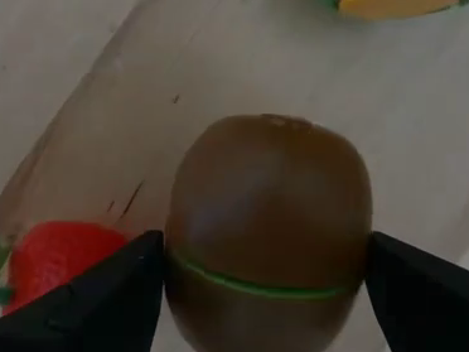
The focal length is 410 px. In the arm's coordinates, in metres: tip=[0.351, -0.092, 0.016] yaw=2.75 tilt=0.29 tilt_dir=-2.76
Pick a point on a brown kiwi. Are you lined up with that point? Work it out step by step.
Brown kiwi: pixel (270, 255)
Where the gripper would land: (264, 254)
Offset right in the image ≈ -0.006 m
Offset up in the image ≈ 0.006 m
Image right, in the arm's axes = (cos(yaw), sin(yaw)) = (cos(2.75), sin(2.75)) = (-0.924, 0.382)
Image up, in the arm's axes = (-sin(yaw), cos(yaw)) = (-0.382, -0.924)
Move = offset right * image right + offset up * image up = -0.006 * (-0.924, 0.382) + 0.006 * (-0.382, -0.924) = (0.003, -0.008) m
Target = tip + move = (0.351, -0.092) + (0.003, -0.008) = (0.354, -0.100) m
Distance to move = sqrt(0.003^2 + (-0.008)^2) = 0.009 m
Lined up (within 0.02 m)? 0.009 < 0.02, so yes
